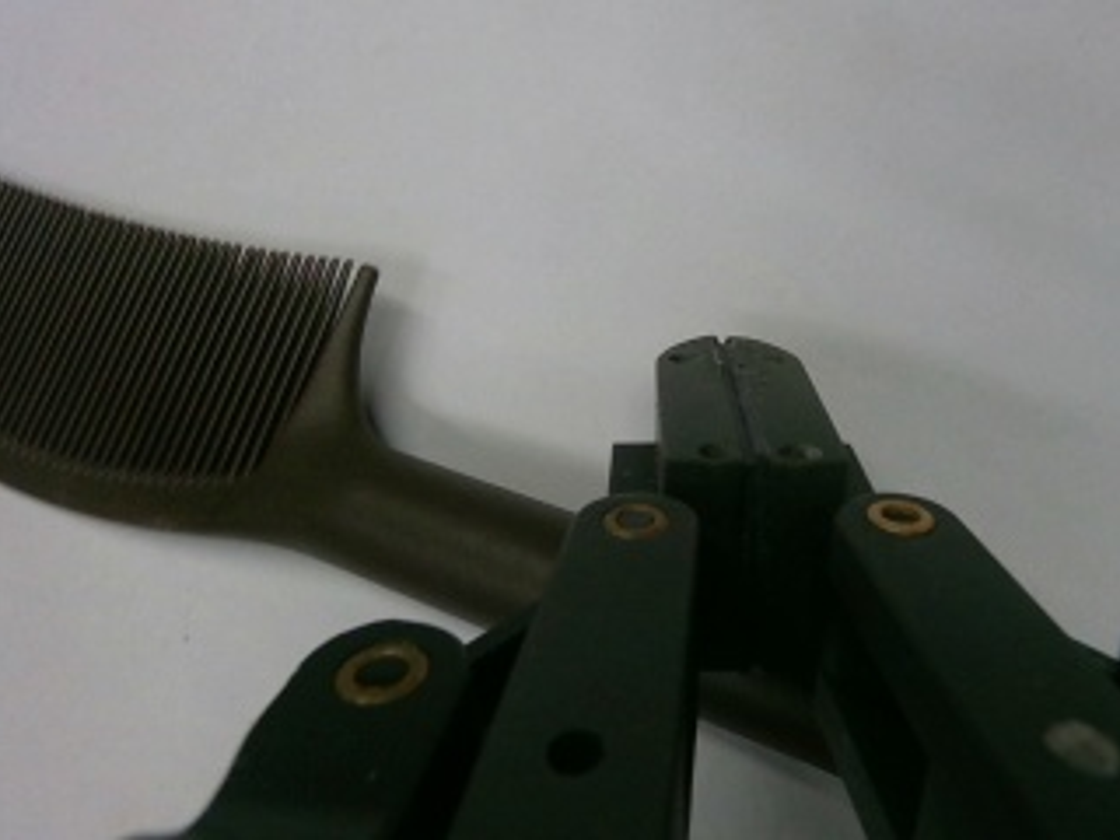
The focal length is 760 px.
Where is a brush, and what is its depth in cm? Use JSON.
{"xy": [145, 348], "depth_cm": 12.7}
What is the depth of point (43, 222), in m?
0.15
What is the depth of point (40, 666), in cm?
12.8
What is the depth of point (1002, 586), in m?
0.06
